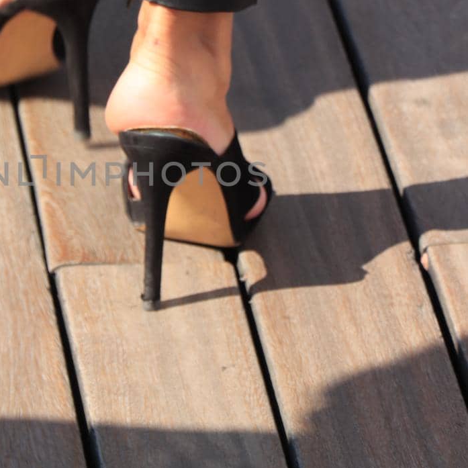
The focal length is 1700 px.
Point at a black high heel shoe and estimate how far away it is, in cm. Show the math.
Pixel: (188, 193)
Edge pixels: (156, 307), (199, 135)
Size in the image = √((199 − 156)² + (307 − 135)²) = 177 px
Physical size ≈ 11.5 cm
Distance = focal length × physical size ÷ size in the image = 1700 × 11.5 ÷ 177 = 110.5 cm
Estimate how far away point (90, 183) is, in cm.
120.0
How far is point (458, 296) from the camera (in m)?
1.14
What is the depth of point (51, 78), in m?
1.26
